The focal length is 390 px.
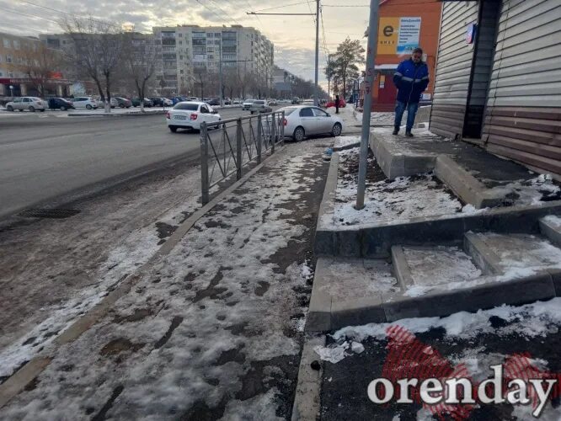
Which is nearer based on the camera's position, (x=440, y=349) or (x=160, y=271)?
(x=440, y=349)

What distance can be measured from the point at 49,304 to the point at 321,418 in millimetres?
2582

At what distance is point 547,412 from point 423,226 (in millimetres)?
1955

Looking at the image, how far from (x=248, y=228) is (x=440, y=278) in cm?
261

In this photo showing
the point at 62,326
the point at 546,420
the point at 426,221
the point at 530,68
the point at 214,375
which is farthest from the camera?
the point at 530,68

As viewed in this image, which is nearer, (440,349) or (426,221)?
(440,349)

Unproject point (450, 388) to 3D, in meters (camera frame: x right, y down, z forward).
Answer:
(0.94, 0.99, 2.14)

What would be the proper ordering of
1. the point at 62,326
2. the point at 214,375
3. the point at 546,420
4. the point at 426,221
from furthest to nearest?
the point at 426,221, the point at 62,326, the point at 214,375, the point at 546,420

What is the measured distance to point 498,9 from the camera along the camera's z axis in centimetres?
714

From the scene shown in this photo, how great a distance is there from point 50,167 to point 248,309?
8143 millimetres

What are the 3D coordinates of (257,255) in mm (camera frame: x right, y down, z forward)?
(-254, 495, 4238)

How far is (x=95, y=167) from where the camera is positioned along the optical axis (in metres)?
9.34

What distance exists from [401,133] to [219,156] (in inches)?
188

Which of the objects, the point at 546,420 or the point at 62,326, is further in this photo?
the point at 62,326

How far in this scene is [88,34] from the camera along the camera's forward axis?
34.0 m

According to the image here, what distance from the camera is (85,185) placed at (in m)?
7.56

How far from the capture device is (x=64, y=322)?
3.07 meters

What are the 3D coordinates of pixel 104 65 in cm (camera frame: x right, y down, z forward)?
(-1589, -1314, 3494)

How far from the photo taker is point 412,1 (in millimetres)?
28625

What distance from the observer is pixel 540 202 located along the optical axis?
144 inches

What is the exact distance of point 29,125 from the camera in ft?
72.4

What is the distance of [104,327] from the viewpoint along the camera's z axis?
296cm

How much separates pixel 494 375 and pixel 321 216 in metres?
2.53
